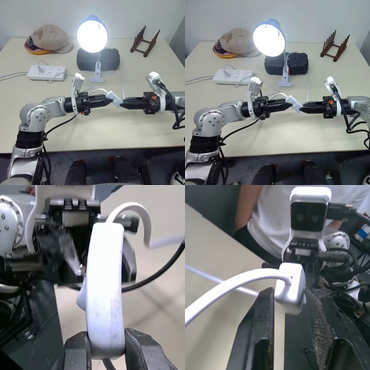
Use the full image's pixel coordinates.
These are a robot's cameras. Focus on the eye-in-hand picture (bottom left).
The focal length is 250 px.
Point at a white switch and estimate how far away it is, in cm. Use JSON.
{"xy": [103, 300], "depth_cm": 9.4}
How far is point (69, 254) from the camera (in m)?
0.178
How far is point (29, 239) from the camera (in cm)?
23.2
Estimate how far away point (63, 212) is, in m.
0.185
